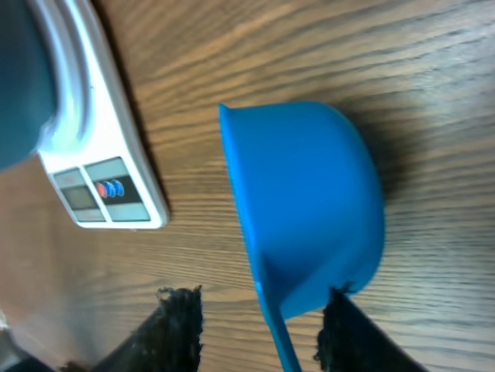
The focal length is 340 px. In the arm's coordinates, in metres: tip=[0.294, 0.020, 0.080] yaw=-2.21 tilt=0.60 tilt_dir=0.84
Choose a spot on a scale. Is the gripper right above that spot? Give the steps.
Scale: at (98, 169)
Spot straight below the gripper: (285, 287)
Offset right in the picture ≈ -0.212 m
Offset up in the picture ≈ -0.021 m (measured parallel to the ground, though from here the point appears above the landing spot)
Picture right, in the arm's axes = (cos(yaw), sin(yaw)) = (cos(-2.21), sin(-2.21)) = (-0.597, -0.803)
Picture up, in the arm's axes = (-sin(yaw), cos(yaw)) = (0.803, -0.597)
Move = offset right × picture right + offset up × picture up = -0.212 × (-0.597, -0.803) + (-0.021) × (0.803, -0.597) = (0.110, 0.183) m
Goal = tip + move = (0.294, 0.020) + (0.110, 0.183) = (0.404, 0.203) m
Length of the move = √(0.110² + 0.183²) = 0.214 m
Lined up (within 0.02 m)? 0.214 ≥ 0.02, so no
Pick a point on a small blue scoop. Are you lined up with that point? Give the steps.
Small blue scoop: at (306, 190)
Spot straight below the gripper: (285, 287)
Offset right in the picture ≈ -0.002 m
Offset up in the picture ≈ 0.027 m
Picture right, in the arm's axes = (cos(yaw), sin(yaw)) = (cos(-2.21), sin(-2.21)) = (-0.597, -0.803)
Picture up, in the arm's axes = (-sin(yaw), cos(yaw)) = (0.803, -0.597)
Move = offset right × picture right + offset up × picture up = -0.002 × (-0.597, -0.803) + 0.027 × (0.803, -0.597) = (0.023, -0.015) m
Goal = tip + move = (0.294, 0.020) + (0.023, -0.015) = (0.317, 0.005) m
Length of the move = √(0.023² + (-0.015)²) = 0.027 m
Lined up (within 0.02 m)? 0.027 ≥ 0.02, so no
